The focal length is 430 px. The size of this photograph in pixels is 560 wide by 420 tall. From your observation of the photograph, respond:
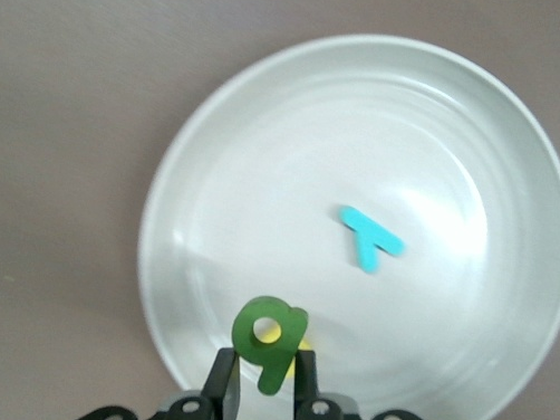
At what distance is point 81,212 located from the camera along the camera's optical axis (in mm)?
208

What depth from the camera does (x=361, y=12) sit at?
0.204 metres

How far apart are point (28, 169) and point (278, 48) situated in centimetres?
12.9

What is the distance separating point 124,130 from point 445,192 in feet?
0.514

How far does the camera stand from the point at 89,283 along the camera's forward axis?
21.2 cm

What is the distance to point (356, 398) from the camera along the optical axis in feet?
0.719

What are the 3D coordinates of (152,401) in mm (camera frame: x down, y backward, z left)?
(98, -220, 65)

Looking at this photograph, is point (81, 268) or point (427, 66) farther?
point (81, 268)

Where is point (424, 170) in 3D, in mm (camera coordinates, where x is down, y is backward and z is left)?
(-19, -207, -70)

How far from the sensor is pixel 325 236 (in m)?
0.209

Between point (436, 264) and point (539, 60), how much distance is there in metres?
0.113

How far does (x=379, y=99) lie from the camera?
19.9cm

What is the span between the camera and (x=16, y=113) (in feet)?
0.662

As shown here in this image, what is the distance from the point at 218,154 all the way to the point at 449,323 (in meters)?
0.143

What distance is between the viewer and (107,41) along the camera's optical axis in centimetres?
20.0

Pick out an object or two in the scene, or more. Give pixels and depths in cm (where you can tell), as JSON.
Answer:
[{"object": "plate", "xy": [384, 117], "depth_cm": 20.2}, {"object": "green bowl-and-stem letter", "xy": [269, 341]}, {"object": "yellow letter", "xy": [302, 347]}]

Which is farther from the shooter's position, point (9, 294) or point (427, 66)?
point (9, 294)
